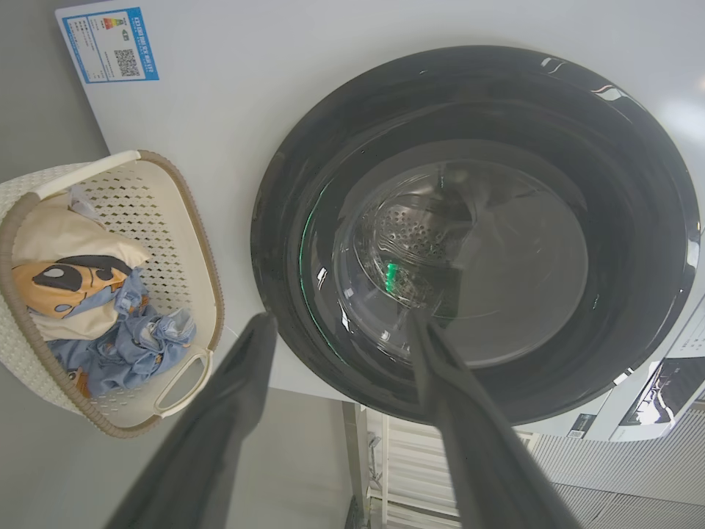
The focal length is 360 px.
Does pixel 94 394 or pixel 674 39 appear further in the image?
pixel 94 394

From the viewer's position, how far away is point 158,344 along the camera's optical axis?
44.1 cm

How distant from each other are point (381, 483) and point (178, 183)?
7.224ft

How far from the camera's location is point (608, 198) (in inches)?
13.22

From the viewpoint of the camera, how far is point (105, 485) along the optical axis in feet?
1.622

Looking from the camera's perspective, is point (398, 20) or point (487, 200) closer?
point (398, 20)

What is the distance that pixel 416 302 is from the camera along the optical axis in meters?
0.513

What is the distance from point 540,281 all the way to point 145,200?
0.488 meters

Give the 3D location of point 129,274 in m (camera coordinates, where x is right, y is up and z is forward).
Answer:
(-0.234, -0.011, 0.377)

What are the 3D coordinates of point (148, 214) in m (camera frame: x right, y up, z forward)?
(-0.253, 0.061, 0.445)

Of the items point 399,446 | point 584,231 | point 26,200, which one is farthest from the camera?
point 399,446

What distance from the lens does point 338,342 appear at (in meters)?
0.494

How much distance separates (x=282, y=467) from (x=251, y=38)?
3.793 ft

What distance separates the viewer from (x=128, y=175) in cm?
40.0

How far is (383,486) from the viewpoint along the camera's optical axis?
6.894 ft

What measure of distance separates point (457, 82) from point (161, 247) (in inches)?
15.86

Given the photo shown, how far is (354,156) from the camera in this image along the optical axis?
0.350m

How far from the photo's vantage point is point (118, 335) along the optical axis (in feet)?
1.370

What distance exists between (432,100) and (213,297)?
1.248ft

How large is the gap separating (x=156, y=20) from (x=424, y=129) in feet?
0.905

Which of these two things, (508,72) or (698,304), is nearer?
(508,72)

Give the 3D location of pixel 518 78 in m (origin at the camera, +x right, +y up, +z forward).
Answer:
(0.130, 0.144, 0.276)

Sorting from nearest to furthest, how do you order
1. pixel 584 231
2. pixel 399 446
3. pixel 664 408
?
pixel 584 231 < pixel 664 408 < pixel 399 446
